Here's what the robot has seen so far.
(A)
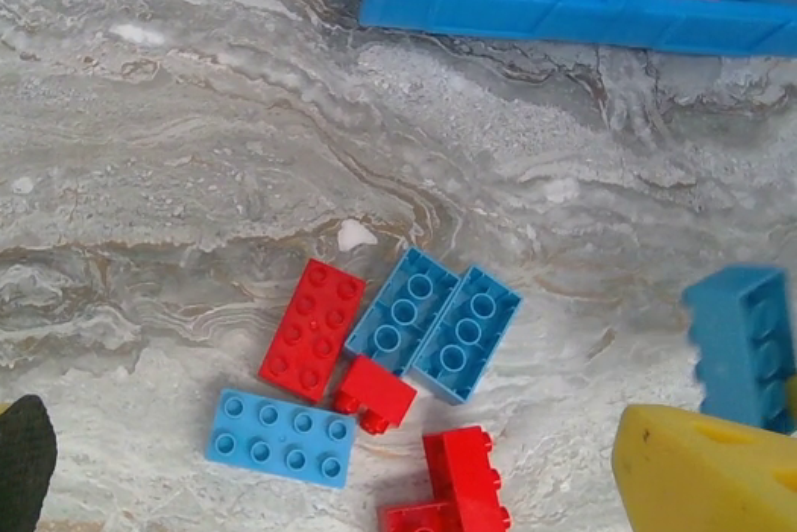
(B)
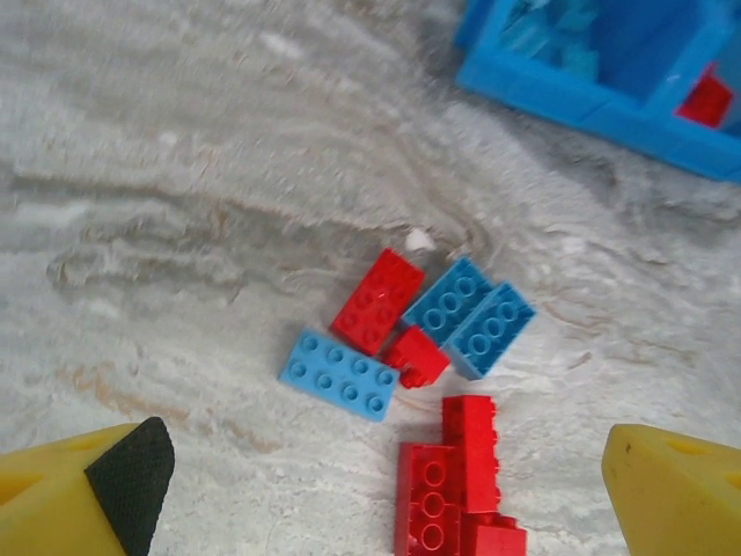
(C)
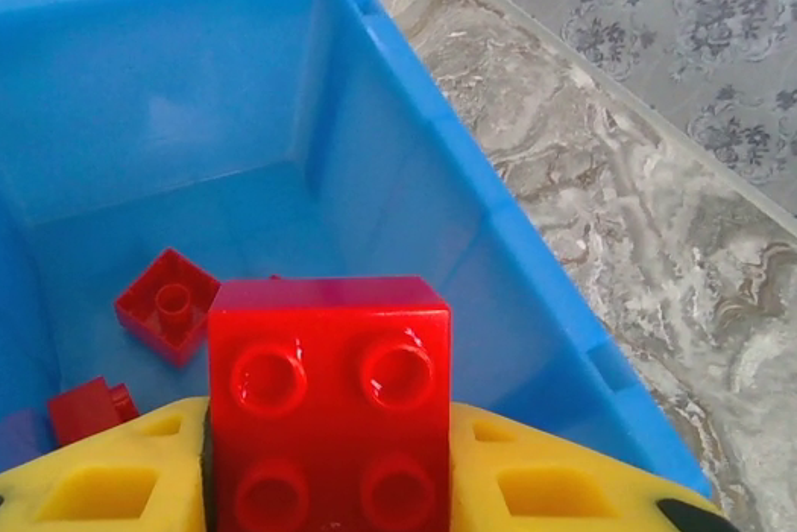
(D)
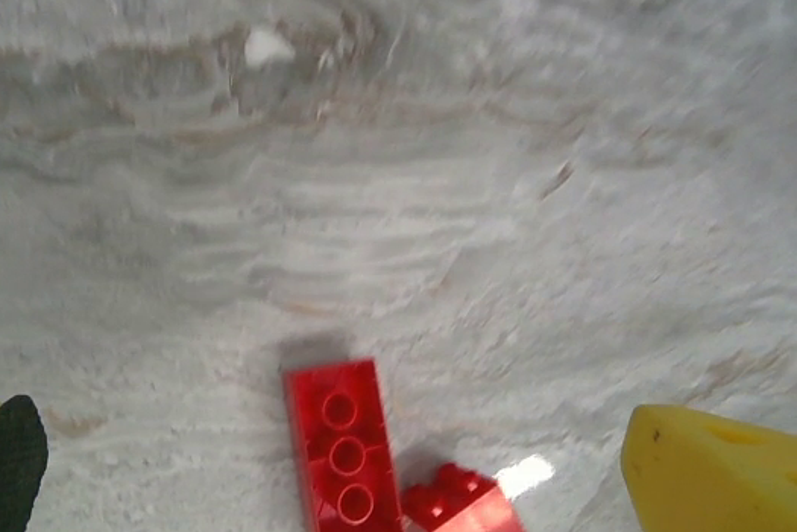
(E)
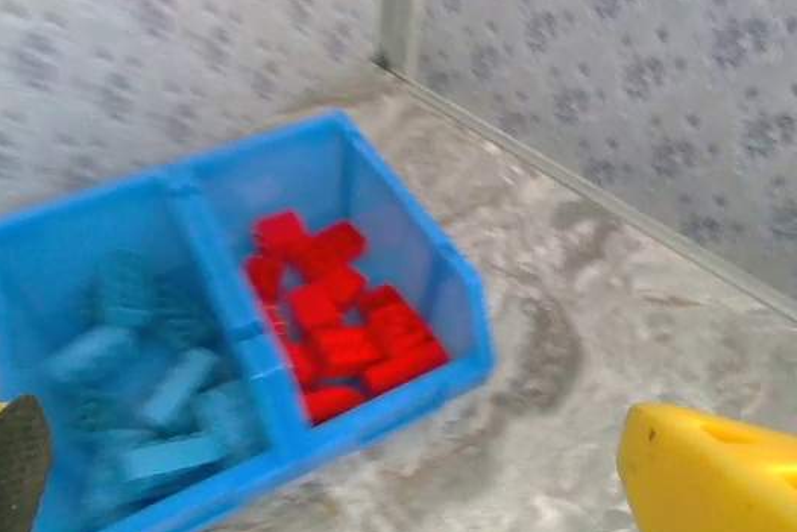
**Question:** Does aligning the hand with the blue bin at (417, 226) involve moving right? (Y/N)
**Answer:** Y

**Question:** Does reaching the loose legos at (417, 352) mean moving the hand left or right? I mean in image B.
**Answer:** right

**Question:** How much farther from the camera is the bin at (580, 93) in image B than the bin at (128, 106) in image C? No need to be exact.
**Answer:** 110 millimetres

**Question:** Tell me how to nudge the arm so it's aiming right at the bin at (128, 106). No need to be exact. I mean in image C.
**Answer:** 76 millimetres to the left, then 10 millimetres up

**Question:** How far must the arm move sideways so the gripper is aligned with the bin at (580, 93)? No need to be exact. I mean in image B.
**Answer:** 148 millimetres to the right

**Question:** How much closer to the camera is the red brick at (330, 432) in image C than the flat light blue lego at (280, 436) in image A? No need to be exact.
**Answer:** 193 millimetres

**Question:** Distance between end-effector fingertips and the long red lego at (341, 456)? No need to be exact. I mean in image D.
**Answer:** 131 millimetres

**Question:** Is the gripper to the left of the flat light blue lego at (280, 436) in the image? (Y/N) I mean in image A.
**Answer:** N

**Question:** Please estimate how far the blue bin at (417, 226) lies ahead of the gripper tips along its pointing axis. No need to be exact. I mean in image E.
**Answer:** 322 millimetres

